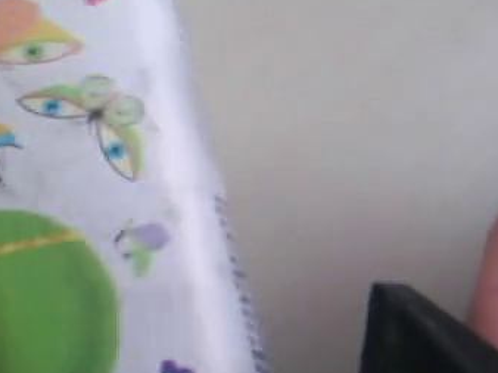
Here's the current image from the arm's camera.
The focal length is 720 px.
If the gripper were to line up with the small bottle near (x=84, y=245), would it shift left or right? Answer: Left.
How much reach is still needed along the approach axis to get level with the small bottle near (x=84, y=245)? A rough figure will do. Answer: About 0.01m.
